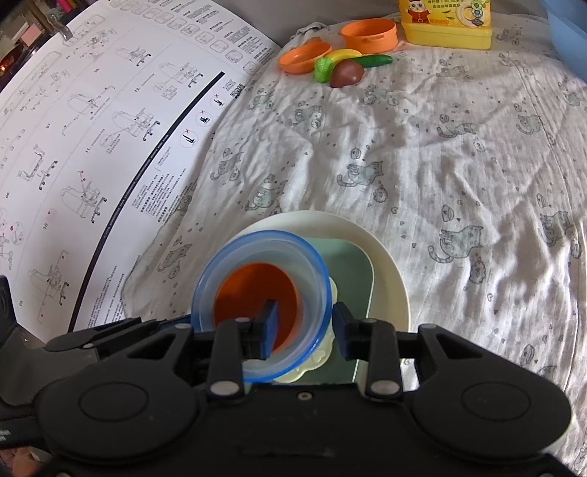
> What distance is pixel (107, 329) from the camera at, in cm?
15.3 centimetres
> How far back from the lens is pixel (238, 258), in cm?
17.7 centimetres
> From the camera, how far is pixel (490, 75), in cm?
24.6 centimetres
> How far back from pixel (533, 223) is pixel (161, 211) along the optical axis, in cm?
20.2 centimetres
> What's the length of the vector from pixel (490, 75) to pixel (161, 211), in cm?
50.8 centimetres
